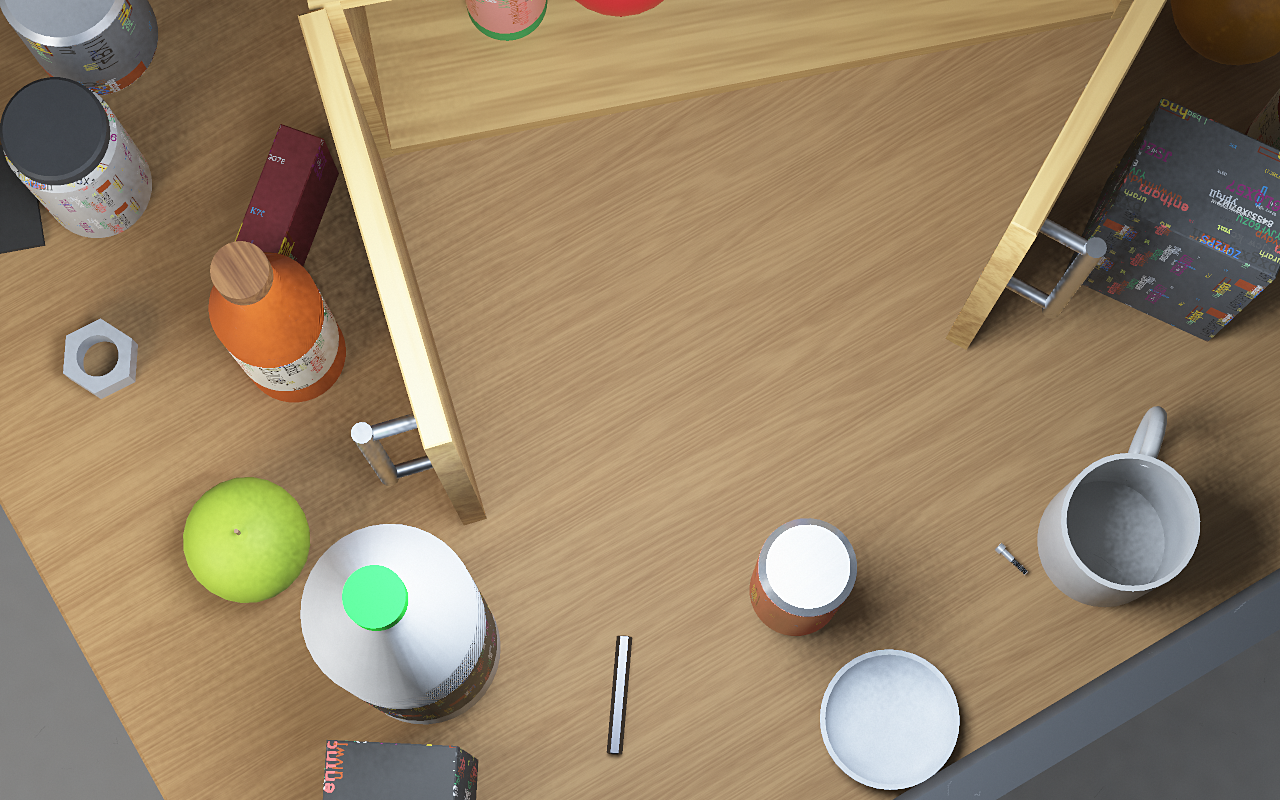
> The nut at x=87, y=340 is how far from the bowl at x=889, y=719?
Approximately 52 centimeters.
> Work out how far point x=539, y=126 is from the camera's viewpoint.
Approximately 168 centimeters.
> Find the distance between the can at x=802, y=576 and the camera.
Approximately 150 centimeters.
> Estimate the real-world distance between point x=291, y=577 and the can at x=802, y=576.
Approximately 30 centimeters.
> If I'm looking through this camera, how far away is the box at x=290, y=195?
Approximately 159 centimeters.
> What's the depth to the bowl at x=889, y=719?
Approximately 162 centimeters.
